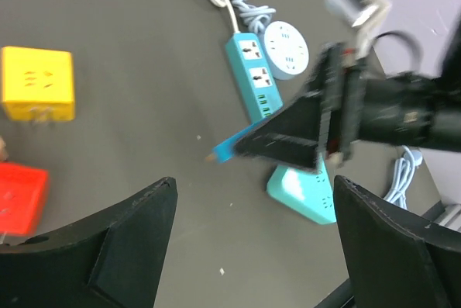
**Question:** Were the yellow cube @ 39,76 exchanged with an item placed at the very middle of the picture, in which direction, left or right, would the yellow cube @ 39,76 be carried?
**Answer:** right

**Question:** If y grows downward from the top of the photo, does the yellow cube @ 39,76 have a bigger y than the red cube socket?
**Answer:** no

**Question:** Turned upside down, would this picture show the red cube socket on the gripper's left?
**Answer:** no

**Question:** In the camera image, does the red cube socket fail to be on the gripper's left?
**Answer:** no

